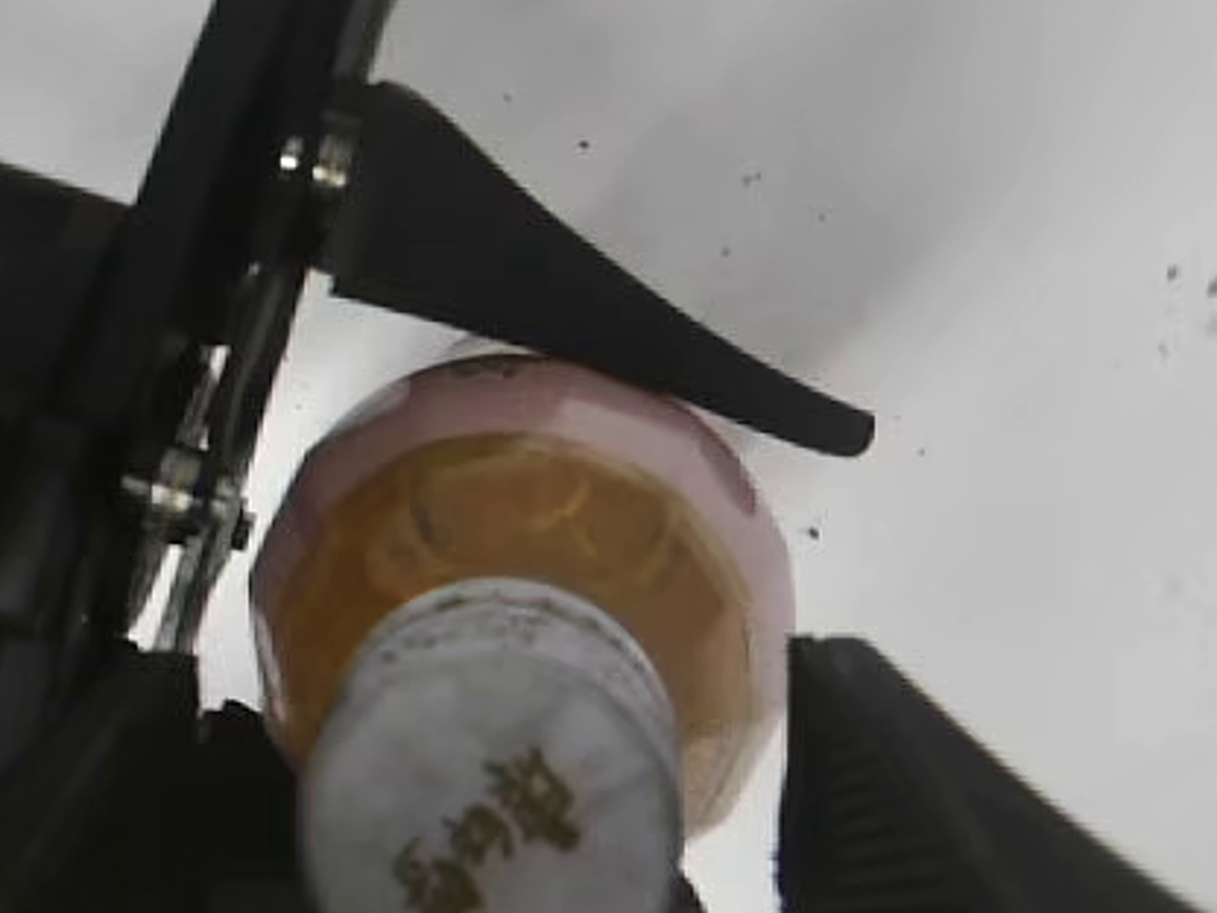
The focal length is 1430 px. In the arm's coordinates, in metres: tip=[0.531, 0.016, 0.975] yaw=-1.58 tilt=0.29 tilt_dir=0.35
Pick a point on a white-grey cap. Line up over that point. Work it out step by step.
White-grey cap: pixel (490, 800)
Going straight down, the gripper lands at: (496, 754)
Error right in the picture ≈ 0.001 m
Error up in the picture ≈ 0.002 m
Picture right, in the arm's axes = (cos(yaw), sin(yaw)) = (cos(-1.58), sin(-1.58)) = (-0.009, -1.000)
Picture up, in the arm's axes = (-sin(yaw), cos(yaw)) = (1.000, -0.009)
Move = error right * picture right + error up * picture up = 0.001 * (-0.009, -1.000) + 0.002 * (1.000, -0.009) = (0.002, -0.001) m
New position = tip + move = (0.531, 0.016) + (0.002, -0.001) = (0.533, 0.015) m
Length of the move = sqrt(0.002^2 + (-0.001)^2) = 0.002 m
Lined up before the move (within 0.02 m)? 0.002 < 0.02, so yes
